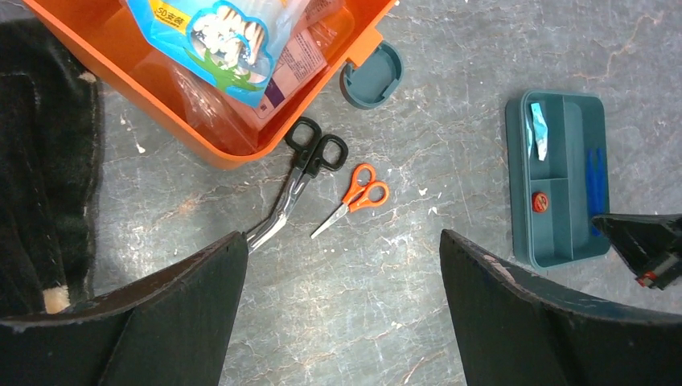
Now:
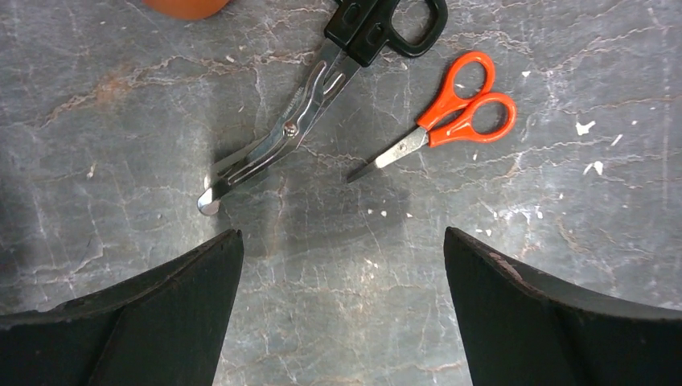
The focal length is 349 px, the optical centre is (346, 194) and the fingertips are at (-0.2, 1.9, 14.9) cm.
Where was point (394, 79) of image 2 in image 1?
[327, 182]
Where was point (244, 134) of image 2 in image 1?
[257, 219]
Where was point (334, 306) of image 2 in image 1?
[314, 308]
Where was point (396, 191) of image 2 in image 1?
[337, 238]
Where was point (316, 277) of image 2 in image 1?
[302, 292]
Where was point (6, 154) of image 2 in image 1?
[129, 248]
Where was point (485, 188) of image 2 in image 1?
[381, 229]
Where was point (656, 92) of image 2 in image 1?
[451, 170]
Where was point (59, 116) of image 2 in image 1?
[159, 224]
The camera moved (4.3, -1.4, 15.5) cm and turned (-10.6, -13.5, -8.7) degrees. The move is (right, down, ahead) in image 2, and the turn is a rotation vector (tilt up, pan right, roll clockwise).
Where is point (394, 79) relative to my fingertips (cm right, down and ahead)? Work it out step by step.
Same point in image 1: (327, 182)
Lens distortion: small
Corrected for the turn = (327, 182) rotated by (10.6, 13.5, 8.7) degrees = (418, 119)
Shift in y = 119 − 79 = 40 px
Pixels from centre = 119 − 194 = -75 px
Depth = (focal length × move down − pixels from centre × move ahead) / shift = (349 × (-1.4) − (-75) × 15.5) / 40 = (-488.6 − (-1162.5)) / 40 = 673.9 / 40 = 16.8 cm
Right of the camera = (x − centre x) × depth / focal length = (394 − 346) × 16.8 / 349 = 2.3 cm
Down from the camera = (y − centre y) × depth / focal length = (79 − 194) × 16.8 / 349 = -5.5 cm
Offset = (right, down, depth) − fingertips = (2.3, -5.5, 16.8) − (-0.2, 1.9, 14.9) = (2.5, -7.4, 1.9) cm
Would the fingertips close on that exact spot? no
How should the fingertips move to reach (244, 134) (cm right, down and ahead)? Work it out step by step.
Same point in image 1: (257, 219)
Lens distortion: small
Corrected for the turn = (257, 219) rotated by (10.6, 13.5, 8.7) degrees = (343, 147)
Shift in x = 343 − 244 = 99 px
Pixels from centre = 343 − 346 = -3 px
Depth = (focal length × move right − pixels from centre × move ahead) / shift = (349 × 4.3 − (-3) × 15.5) / 99 = (1500.7 − (-46.5)) / 99 = 1547.2 / 99 = 15.6 cm
Right of the camera = (x − centre x) × depth / focal length = (244 − 346) × 15.6 / 349 = -4.6 cm
Down from the camera = (y − centre y) × depth / focal length = (134 − 194) × 15.6 / 349 = -2.7 cm
Offset = (right, down, depth) − fingertips = (-4.6, -2.7, 15.6) − (-0.2, 1.9, 14.9) = (-4.4, -4.6, 0.7) cm
Would the fingertips close on that exact spot? no
